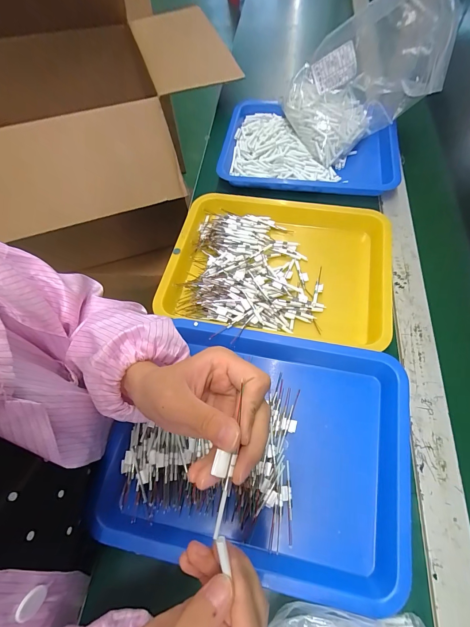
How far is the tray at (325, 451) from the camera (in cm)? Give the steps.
Opposite edges: (108, 438), (411, 514)
True size ≈ 36.6 cm
Apparent size = sqrt((411 - 108)^2 + (514 - 438)^2) = 312 px
Focal length ≈ 290 px
Depth = focal length * true size / apparent size = 290 * 36.6 / 312 = 34.0 cm
